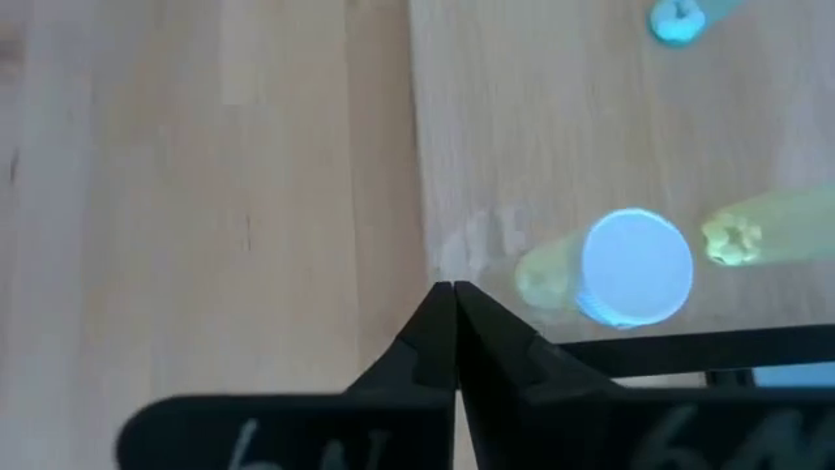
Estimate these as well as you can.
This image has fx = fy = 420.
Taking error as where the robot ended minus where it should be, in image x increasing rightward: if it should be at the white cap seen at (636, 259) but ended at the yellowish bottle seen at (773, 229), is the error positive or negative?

Positive

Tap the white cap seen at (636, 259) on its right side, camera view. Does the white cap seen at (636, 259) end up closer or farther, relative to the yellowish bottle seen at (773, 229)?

Farther

